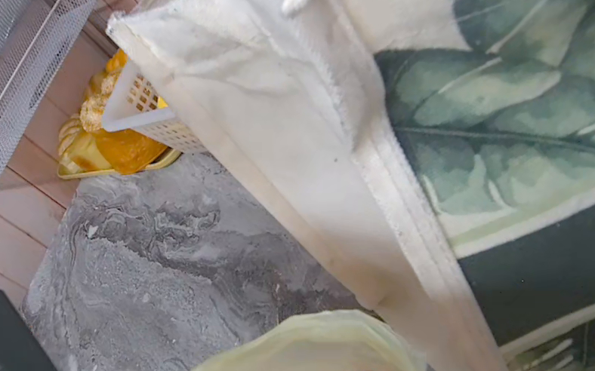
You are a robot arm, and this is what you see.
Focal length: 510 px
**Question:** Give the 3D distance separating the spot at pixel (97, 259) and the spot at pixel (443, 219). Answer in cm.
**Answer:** 50.0cm.

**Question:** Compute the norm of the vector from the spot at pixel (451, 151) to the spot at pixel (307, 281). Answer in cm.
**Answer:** 25.2cm.

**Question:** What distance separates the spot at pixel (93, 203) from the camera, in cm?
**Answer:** 66.0cm.

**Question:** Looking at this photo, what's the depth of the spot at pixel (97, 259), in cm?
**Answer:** 58.2cm.

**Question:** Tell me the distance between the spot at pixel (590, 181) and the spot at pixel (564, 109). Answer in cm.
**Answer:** 2.4cm.

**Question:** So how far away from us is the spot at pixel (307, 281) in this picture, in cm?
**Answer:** 40.8cm.

